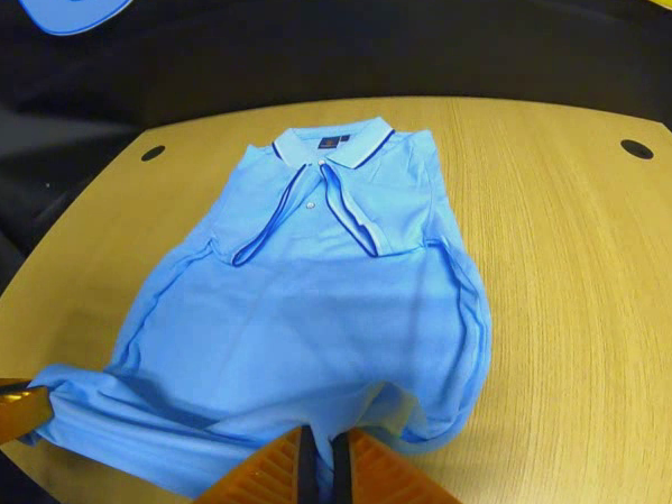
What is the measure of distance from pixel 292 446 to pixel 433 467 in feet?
0.446

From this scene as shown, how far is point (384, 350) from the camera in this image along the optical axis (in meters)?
0.261

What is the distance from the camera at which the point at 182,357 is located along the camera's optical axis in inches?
11.35

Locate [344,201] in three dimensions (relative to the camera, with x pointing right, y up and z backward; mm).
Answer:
(10, 61, -382)

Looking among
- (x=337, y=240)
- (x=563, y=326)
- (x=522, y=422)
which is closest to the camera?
(x=522, y=422)

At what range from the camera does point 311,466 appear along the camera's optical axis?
104mm

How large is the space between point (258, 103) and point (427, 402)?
2.139 feet

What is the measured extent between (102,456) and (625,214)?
537 millimetres

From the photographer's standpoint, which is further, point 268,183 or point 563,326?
point 268,183

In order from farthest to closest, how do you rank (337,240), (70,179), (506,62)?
(70,179) > (506,62) > (337,240)

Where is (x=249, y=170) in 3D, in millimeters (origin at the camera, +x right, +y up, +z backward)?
(-121, 133, -489)

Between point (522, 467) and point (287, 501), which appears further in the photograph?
point (522, 467)

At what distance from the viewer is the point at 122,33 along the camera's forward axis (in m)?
0.448

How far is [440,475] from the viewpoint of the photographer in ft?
0.614

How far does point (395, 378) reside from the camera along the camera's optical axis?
24.3cm

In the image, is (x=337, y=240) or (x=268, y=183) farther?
(x=268, y=183)

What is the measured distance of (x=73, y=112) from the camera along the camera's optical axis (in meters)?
0.577

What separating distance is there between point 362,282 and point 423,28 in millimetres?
443

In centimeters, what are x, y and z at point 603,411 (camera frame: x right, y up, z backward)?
(19.9, -12.7, -18.5)

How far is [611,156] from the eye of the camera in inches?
15.11

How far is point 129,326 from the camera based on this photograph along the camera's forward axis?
1.034 ft

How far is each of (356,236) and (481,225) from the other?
128 millimetres

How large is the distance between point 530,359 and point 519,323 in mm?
36
